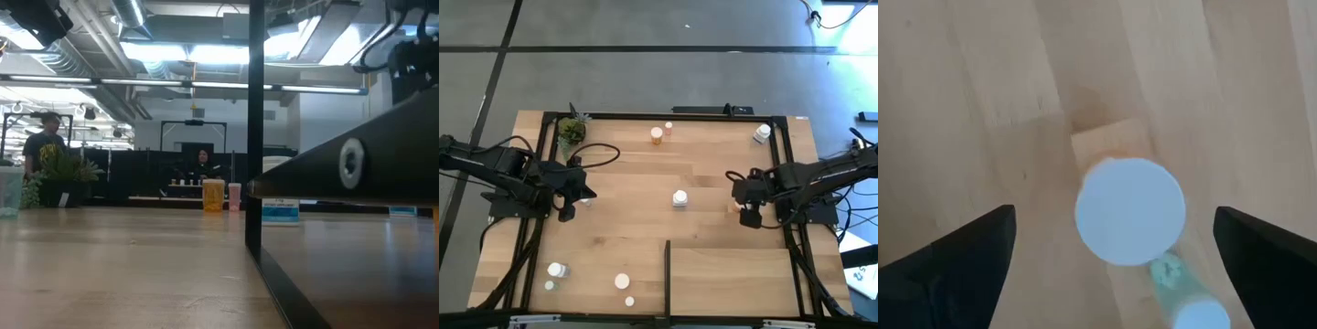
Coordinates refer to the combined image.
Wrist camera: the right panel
Q1. The surface at 1180,173 or the upright white-capped bottle seen at 1130,209: which one is farther away from the camera?
A1. The surface at 1180,173 is the farther one.

Q2. The surface at 1296,328 or the surface at 893,171: which one is farther away from the camera?
A2. The surface at 893,171 is the farther one.

Q3. Distance of the surface at 1166,263 from the lens?
A3. 19.6cm, roughly.

Q4. What is the distance between the camera and the surface at 1105,301?
A4. Looks like 20.8cm.

Q5. does the camera sit more than 30cm from the surface at 1038,107
Answer yes or no.
A5. no

Q6. Distance from the surface at 1105,301 to the surface at 1166,263?
A6. Around 4.9cm.

Q7. Find the real distance, not the image one, between the surface at 1239,61 and the upright white-capped bottle seen at 1130,209.
A7. Roughly 12.4cm in a straight line.

